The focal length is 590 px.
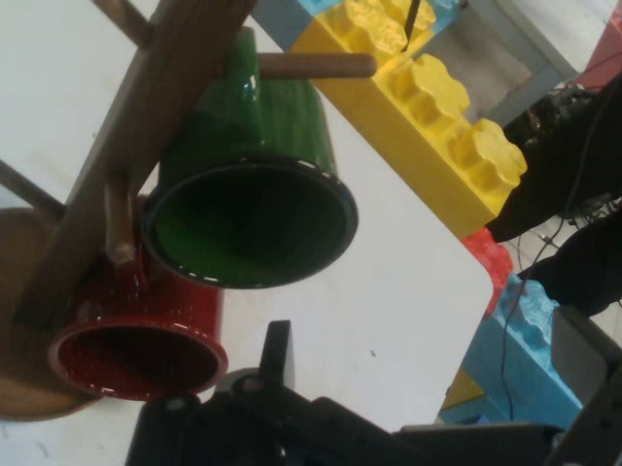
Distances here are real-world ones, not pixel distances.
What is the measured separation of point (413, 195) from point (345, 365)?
255mm

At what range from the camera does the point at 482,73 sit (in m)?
2.30

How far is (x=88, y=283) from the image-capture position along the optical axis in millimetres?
323

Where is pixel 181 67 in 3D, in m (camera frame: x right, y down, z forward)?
(-0.045, -0.057, 0.204)

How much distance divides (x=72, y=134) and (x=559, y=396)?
967 mm

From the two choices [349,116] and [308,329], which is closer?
[308,329]

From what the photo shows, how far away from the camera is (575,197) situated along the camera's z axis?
3.515 feet

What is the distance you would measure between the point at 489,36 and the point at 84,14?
2251mm

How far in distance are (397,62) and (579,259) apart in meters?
0.55

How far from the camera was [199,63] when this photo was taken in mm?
204

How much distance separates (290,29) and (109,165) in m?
0.79

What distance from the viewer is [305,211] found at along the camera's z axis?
10.72 inches

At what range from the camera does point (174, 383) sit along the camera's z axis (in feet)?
1.24

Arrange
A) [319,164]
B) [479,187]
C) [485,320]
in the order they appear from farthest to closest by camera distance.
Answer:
[485,320] > [479,187] > [319,164]

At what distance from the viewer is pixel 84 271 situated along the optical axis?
0.32 metres

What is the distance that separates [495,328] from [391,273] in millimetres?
564

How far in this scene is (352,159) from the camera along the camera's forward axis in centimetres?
66.5

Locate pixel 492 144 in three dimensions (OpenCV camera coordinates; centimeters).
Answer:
(30.3, -14.8, 99.4)

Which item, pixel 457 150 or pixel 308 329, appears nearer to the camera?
pixel 308 329

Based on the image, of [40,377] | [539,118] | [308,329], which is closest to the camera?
[40,377]

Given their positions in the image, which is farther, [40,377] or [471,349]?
[471,349]

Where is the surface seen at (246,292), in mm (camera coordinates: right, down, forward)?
(-56, 52, 504)

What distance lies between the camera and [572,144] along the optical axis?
1.06 meters
